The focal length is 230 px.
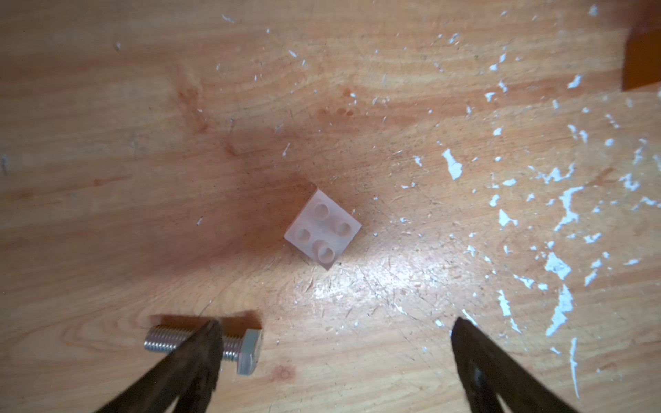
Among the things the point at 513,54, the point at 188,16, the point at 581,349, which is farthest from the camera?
the point at 581,349

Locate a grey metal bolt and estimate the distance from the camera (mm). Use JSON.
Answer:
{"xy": [247, 351], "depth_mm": 133}

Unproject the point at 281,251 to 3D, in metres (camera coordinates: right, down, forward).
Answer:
(-0.034, 0.031, 0.149)

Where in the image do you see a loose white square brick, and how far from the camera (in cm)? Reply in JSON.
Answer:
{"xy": [322, 229], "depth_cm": 13.0}

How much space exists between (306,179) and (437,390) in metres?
0.174

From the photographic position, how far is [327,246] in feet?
0.422

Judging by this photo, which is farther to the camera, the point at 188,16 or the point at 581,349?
the point at 581,349

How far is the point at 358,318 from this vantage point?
15.9 cm

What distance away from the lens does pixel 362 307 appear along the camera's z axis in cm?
15.9

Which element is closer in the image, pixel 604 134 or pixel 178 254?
pixel 178 254

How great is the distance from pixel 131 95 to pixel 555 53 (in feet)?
0.875

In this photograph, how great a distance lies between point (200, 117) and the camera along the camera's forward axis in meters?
0.135

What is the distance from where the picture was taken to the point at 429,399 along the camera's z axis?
0.172 m

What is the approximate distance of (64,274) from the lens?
136mm

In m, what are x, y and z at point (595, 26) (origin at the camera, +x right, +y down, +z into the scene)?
(0.178, -0.110, 0.157)

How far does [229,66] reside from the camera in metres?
0.134

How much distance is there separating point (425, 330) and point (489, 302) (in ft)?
0.168

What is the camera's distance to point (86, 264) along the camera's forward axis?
13.7cm

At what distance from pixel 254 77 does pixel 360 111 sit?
0.066 m
